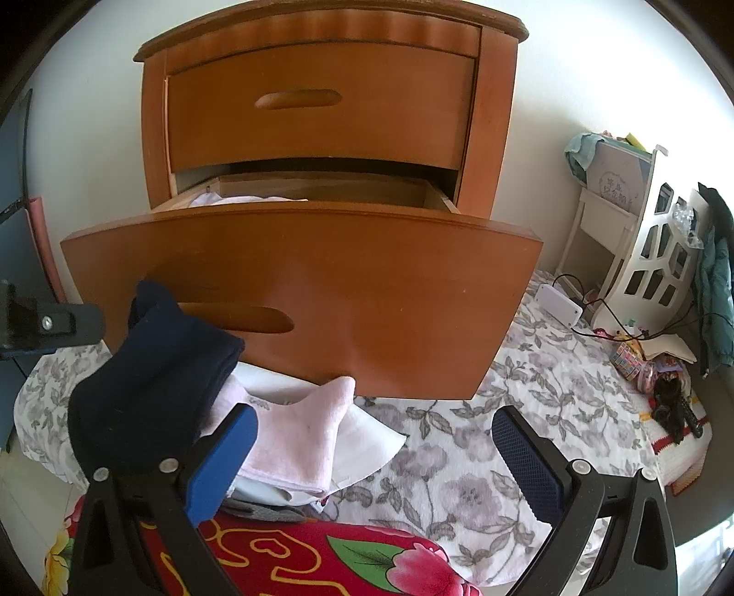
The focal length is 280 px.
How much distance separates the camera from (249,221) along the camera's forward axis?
12.9 centimetres

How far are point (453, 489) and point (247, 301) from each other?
27.8 centimetres

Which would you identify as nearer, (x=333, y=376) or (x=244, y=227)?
(x=244, y=227)

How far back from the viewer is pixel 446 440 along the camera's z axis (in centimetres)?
31.2

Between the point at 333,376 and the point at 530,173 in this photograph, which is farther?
the point at 530,173

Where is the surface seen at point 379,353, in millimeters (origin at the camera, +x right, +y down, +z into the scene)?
(5, 21, 187)

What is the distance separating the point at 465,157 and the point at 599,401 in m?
0.443

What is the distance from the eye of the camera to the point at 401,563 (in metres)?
0.105

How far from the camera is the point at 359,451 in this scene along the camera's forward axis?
0.654 feet

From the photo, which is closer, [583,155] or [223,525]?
[223,525]

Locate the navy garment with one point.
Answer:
(152, 381)

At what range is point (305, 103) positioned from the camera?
0.233 metres

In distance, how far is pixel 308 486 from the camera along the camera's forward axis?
140 mm

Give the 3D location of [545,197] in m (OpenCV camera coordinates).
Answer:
(0.466, -0.336, 0.598)

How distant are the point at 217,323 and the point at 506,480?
1.112 ft

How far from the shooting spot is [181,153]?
0.829 ft

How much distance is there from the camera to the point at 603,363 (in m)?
0.425

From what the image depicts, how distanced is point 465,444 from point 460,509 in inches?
3.37
